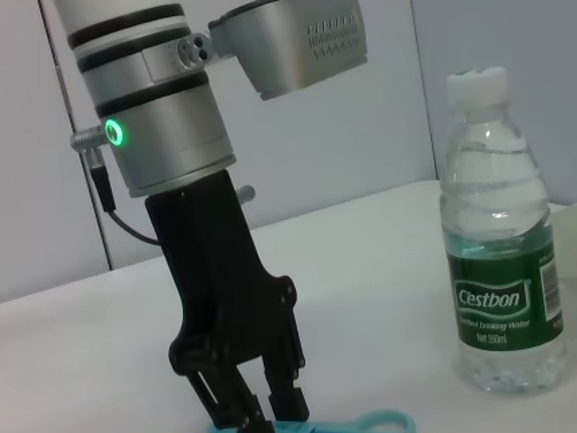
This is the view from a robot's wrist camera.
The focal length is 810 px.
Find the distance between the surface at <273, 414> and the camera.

About 45.9cm.

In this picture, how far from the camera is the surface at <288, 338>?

43.5cm.

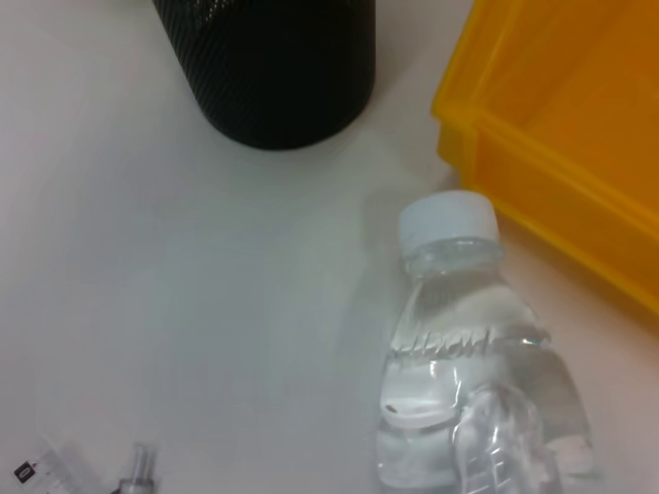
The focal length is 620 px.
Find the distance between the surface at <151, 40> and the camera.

About 28.3cm.

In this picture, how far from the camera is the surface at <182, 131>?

26.3cm.

